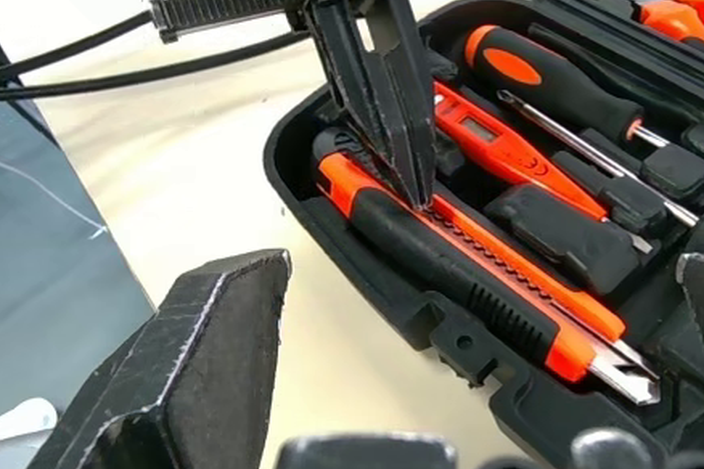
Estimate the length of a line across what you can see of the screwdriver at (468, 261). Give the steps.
Physical size ≈ 14.9 cm
Endpoints: (313, 149), (658, 399)
Size in pixels = √((658 − 313)² + (399 − 149)²) = 426 px
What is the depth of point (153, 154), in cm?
28.9
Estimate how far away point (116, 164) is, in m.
0.288
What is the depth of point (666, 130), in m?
0.244
